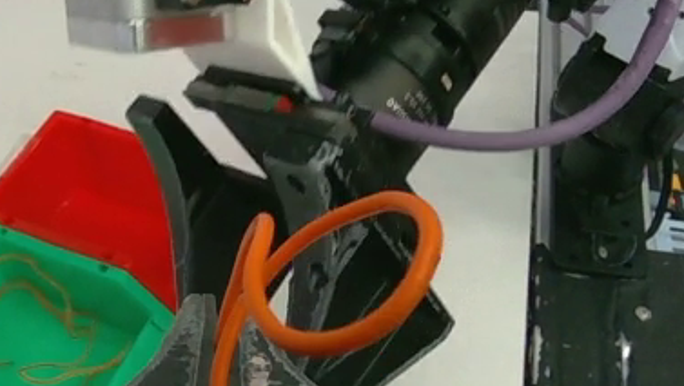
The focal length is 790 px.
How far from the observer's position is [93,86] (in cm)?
76.2

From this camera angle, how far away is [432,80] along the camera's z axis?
0.282m

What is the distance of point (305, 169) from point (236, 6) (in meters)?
0.051

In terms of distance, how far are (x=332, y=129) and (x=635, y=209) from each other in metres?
0.497

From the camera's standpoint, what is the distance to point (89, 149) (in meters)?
0.640

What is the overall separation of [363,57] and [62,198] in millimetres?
459

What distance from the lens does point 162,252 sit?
63.9 centimetres

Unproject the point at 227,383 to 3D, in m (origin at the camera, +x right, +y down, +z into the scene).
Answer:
(-0.015, 0.024, 0.098)

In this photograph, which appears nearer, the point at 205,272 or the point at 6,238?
the point at 205,272

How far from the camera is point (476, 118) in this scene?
2.431 ft

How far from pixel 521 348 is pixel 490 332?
0.024 metres

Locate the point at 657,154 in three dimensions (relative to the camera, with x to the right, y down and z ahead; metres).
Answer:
(0.223, -0.027, 0.598)

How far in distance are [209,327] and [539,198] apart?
23.47 inches

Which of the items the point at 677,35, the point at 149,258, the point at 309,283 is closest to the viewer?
the point at 309,283

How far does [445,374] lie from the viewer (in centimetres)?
58.4

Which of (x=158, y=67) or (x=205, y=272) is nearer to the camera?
(x=205, y=272)

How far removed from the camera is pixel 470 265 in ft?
2.109

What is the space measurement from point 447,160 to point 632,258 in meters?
0.169

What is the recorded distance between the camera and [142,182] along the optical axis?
0.645 m

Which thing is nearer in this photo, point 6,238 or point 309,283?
point 309,283

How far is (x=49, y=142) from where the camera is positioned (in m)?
0.622

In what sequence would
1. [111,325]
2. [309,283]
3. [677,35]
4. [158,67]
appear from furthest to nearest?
[158,67] → [111,325] → [677,35] → [309,283]

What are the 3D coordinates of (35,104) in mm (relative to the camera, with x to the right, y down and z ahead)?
(-305, -89, 747)
